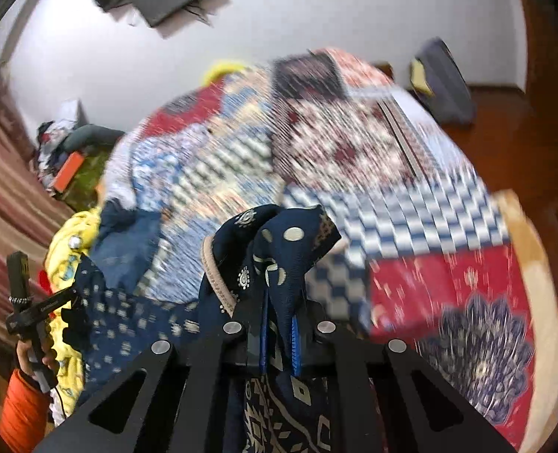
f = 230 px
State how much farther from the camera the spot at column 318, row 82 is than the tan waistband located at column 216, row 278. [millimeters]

269 millimeters

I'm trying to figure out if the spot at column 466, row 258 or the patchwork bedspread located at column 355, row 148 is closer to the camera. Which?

The spot at column 466, row 258

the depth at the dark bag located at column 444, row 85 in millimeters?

737 millimeters

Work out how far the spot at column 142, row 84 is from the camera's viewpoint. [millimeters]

1001 millimeters

